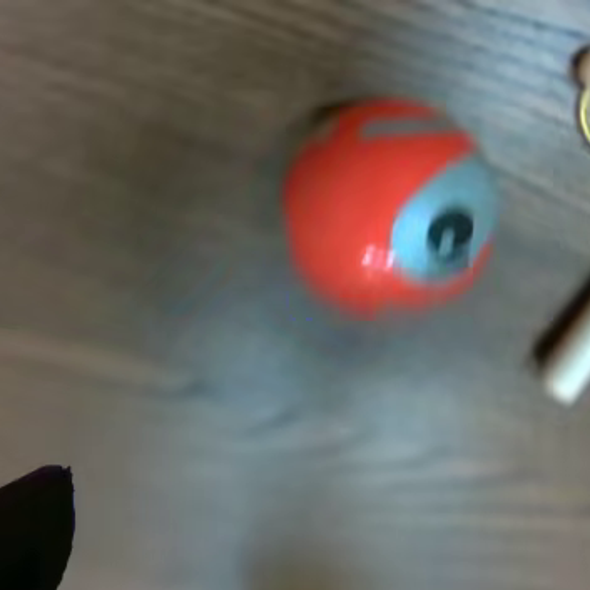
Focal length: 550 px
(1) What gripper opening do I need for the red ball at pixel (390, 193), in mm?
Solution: 51 mm
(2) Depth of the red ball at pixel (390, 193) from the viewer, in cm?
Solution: 12 cm
